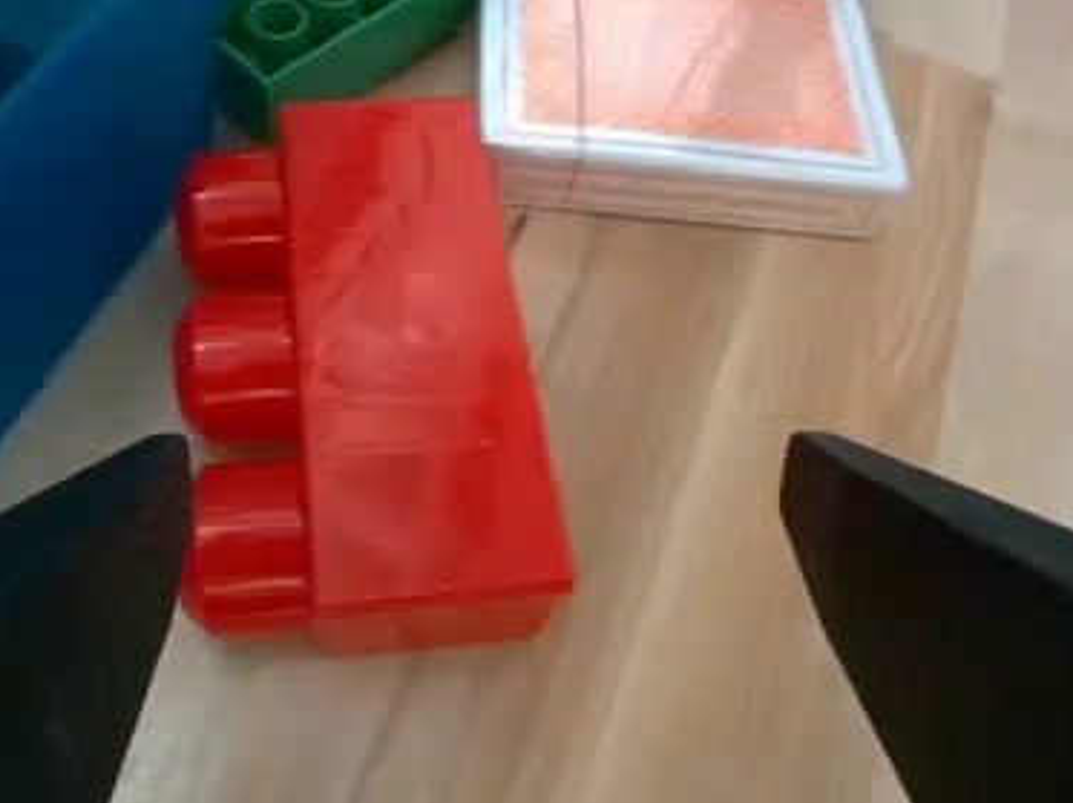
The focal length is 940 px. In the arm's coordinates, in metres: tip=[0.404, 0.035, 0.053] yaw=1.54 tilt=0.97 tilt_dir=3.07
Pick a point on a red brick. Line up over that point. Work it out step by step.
Red brick: pixel (366, 453)
Where the gripper would land: (476, 567)
Error right in the image ≈ -0.017 m
Error up in the image ≈ 0.017 m
Image right, in the arm's axes = (cos(yaw), sin(yaw)) = (cos(1.54), sin(1.54)) = (0.031, 1.000)
Image up, in the arm's axes = (-sin(yaw), cos(yaw)) = (-1.000, 0.031)
Move = error right × image right + error up × image up = -0.017 × (0.031, 1.000) + 0.017 × (-1.000, 0.031) = (-0.018, -0.016) m
Target = tip + move = (0.404, 0.035) + (-0.018, -0.016) = (0.386, 0.019) m
Length of the move = √((-0.018)² + (-0.016)²) = 0.024 m
Already lined up (within 0.02 m)? 0.024 ≥ 0.02, so no
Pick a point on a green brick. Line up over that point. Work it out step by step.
Green brick: pixel (349, 1)
Where the gripper would land: (476, 567)
Error right in the image ≈ -0.025 m
Error up in the image ≈ 0.128 m
Image right, in the arm's axes = (cos(yaw), sin(yaw)) = (cos(1.54), sin(1.54)) = (0.031, 1.000)
Image up, in the arm's axes = (-sin(yaw), cos(yaw)) = (-1.000, 0.031)
Move = error right × image right + error up × image up = -0.025 × (0.031, 1.000) + 0.128 × (-1.000, 0.031) = (-0.129, -0.021) m
Target = tip + move = (0.404, 0.035) + (-0.129, -0.021) = (0.275, 0.014) m
Length of the move = √((-0.129)² + (-0.021)²) = 0.131 m
Already lined up (within 0.02 m)? 0.131 ≥ 0.02, so no
